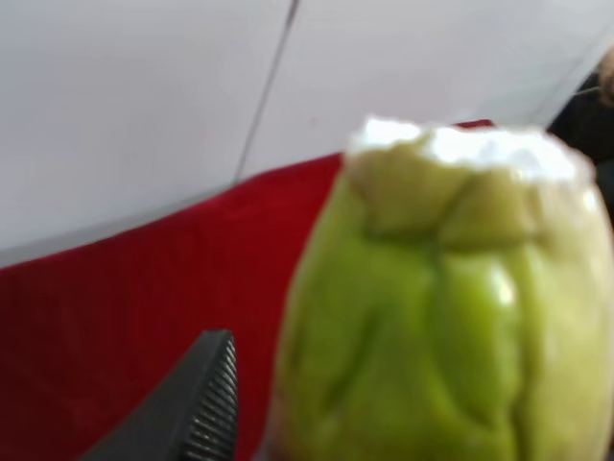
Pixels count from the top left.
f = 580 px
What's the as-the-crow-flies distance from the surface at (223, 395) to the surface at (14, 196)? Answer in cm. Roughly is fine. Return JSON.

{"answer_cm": 31}

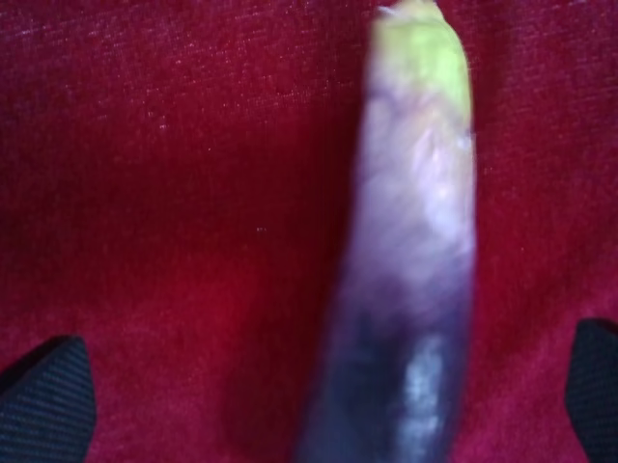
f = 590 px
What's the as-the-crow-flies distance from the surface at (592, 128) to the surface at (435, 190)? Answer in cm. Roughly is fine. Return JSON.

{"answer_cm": 5}

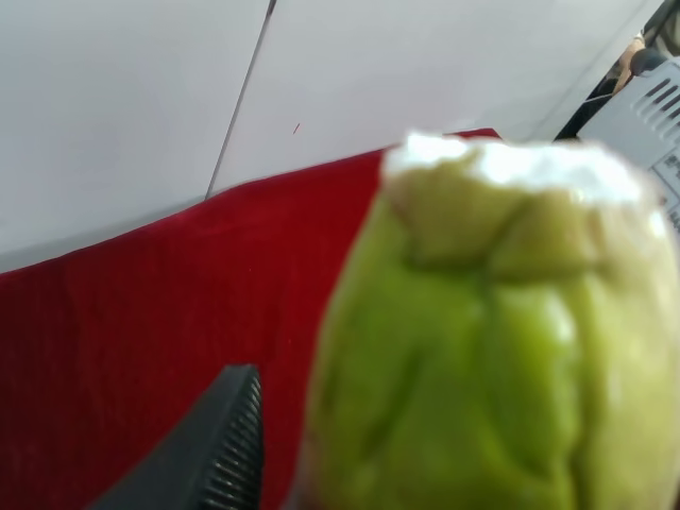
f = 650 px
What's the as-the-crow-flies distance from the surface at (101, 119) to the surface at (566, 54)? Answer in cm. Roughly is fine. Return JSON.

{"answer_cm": 46}

